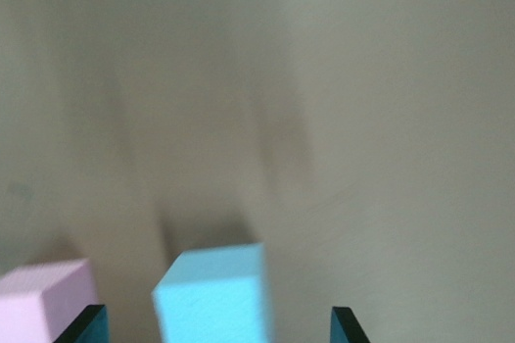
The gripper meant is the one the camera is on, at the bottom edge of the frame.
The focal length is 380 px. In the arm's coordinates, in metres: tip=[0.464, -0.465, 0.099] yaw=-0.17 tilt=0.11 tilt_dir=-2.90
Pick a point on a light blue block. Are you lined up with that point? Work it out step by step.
Light blue block: at (212, 300)
Going straight down, the gripper lands at: (230, 291)
Offset right in the image ≈ -0.010 m
Offset up in the image ≈ -0.006 m
Image right, in the arm's axes = (cos(yaw), sin(yaw)) = (cos(-0.17), sin(-0.17)) = (0.986, -0.169)
Image up, in the arm's axes = (-sin(yaw), cos(yaw)) = (0.169, 0.986)
Move = offset right * image right + offset up * image up = -0.010 * (0.986, -0.169) + (-0.006) * (0.169, 0.986) = (-0.011, -0.004) m
Goal = tip + move = (0.464, -0.465) + (-0.011, -0.004) = (0.453, -0.469) m
Length of the move = sqrt((-0.011)^2 + (-0.004)^2) = 0.012 m
Lined up (within 0.02 m)? 0.012 < 0.02, so yes
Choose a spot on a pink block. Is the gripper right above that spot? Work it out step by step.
Pink block: at (19, 313)
Going straight down, the gripper lands at: (230, 291)
Offset right in the image ≈ -0.133 m
Offset up in the image ≈ -0.023 m
Image right, in the arm's axes = (cos(yaw), sin(yaw)) = (cos(-0.17), sin(-0.17)) = (0.986, -0.169)
Image up, in the arm's axes = (-sin(yaw), cos(yaw)) = (0.169, 0.986)
Move = offset right * image right + offset up * image up = -0.133 * (0.986, -0.169) + (-0.023) * (0.169, 0.986) = (-0.135, 0.000) m
Goal = tip + move = (0.464, -0.465) + (-0.135, 0.000) = (0.329, -0.465) m
Length of the move = sqrt((-0.135)^2 + 0.000^2) = 0.135 m
Lined up (within 0.02 m)? 0.135 >= 0.02, so no
